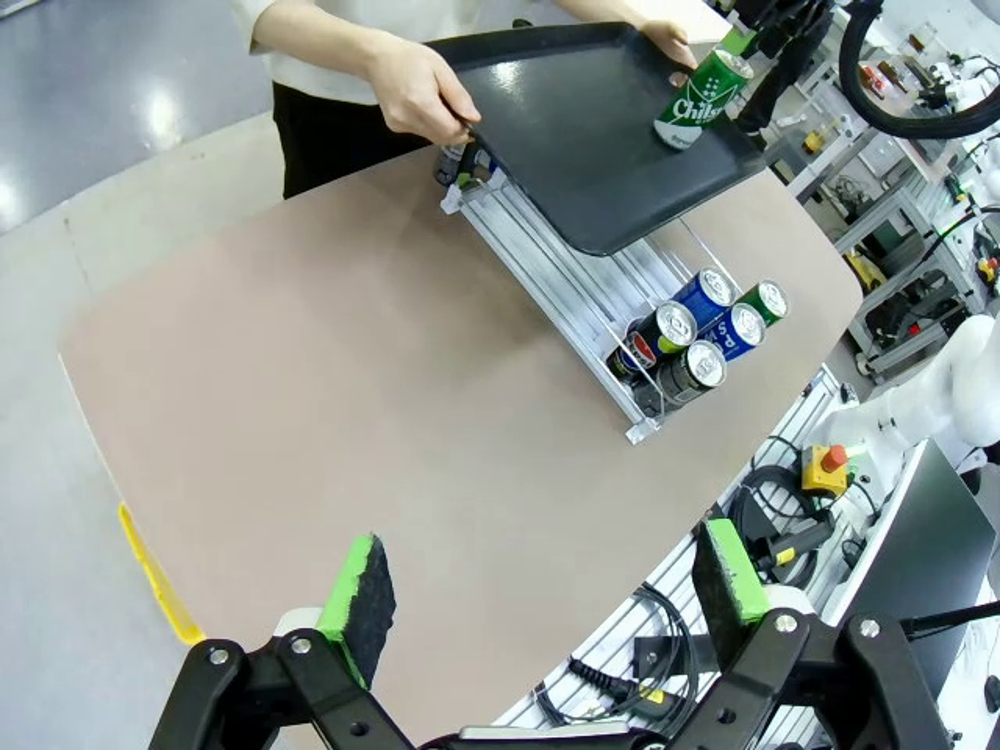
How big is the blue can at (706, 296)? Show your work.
Physical span ≈ 5.0 cm
Edge pixels: (690, 278), (720, 312)
Span in pixels = √((720 - 690)² + (312 - 278)²) = 45 px
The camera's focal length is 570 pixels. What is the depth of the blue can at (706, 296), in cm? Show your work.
Depth = focal length · physical span / span in pixels = 570 · 5.0 / 45 = 63.3 cm
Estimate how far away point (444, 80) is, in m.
0.455
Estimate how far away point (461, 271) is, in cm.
66.0
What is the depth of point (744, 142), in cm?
65.9
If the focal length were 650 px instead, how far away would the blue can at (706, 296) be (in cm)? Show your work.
Depth = focal length · physical span / span in pixels = 650 · 5.0 / 45 = 72.2 cm
